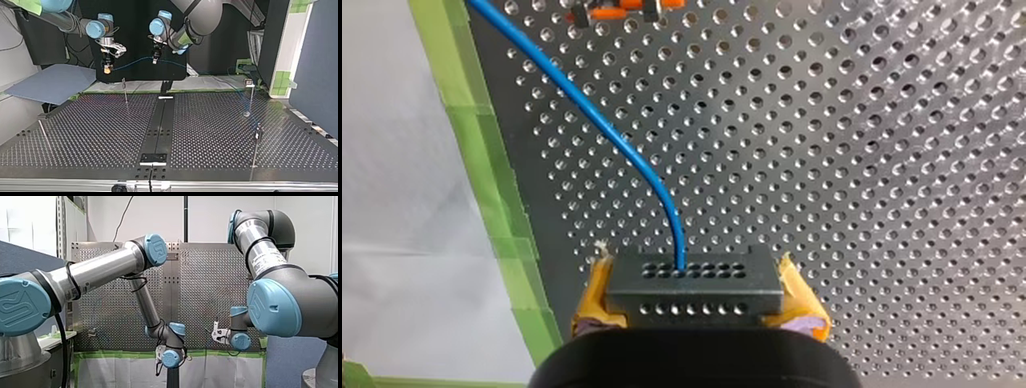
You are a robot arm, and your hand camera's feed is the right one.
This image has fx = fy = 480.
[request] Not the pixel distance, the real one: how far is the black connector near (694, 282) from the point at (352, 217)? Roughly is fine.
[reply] 48 cm
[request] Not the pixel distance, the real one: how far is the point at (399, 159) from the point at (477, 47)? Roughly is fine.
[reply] 14 cm
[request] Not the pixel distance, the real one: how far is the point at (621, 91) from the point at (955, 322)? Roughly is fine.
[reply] 35 cm
